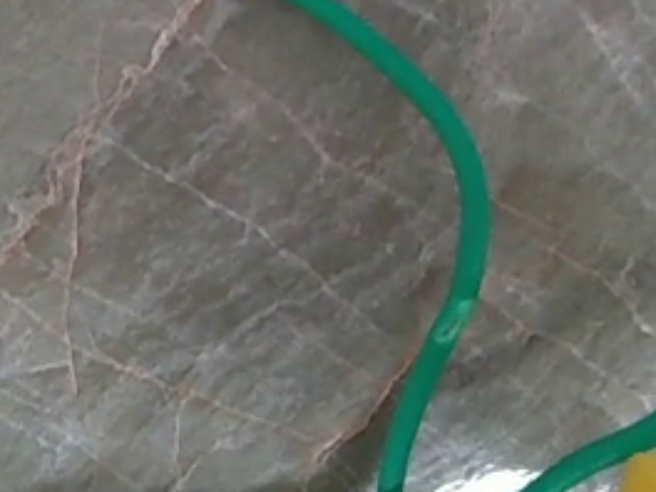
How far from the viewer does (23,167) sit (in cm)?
11.7

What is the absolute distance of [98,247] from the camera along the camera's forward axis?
0.119 metres

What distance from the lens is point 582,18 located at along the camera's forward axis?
4.39 inches

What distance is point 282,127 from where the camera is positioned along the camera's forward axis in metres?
0.115

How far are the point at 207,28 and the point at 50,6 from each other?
19 mm

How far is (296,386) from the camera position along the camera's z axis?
123mm

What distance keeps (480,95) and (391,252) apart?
21mm

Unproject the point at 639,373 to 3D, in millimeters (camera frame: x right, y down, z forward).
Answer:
(37, 15, 122)

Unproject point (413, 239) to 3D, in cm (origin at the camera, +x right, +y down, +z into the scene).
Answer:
(1.0, -0.1, 11.8)

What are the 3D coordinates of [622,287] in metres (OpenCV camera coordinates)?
(0.035, 0.004, 0.119)

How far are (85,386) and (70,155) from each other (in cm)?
3.0

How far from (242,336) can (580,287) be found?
0.041 metres

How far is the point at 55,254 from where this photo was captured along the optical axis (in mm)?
120

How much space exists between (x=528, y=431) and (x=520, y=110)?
0.129 ft

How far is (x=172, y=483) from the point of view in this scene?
0.127 m

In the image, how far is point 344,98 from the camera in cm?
11.4

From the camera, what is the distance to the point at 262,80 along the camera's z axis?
0.373 feet

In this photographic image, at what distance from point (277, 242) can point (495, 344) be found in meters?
0.029
